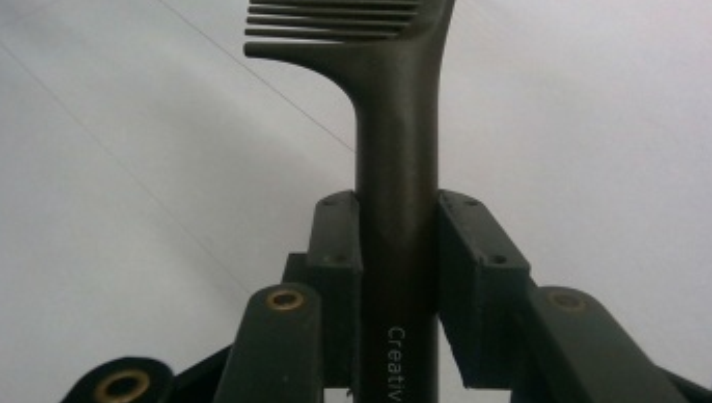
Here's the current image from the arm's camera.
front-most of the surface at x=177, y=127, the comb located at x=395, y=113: the comb located at x=395, y=113
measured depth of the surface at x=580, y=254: 22.5 cm
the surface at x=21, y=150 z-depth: 23.6 cm
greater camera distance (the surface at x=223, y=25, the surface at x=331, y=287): the surface at x=223, y=25
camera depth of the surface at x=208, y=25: 29.1 cm
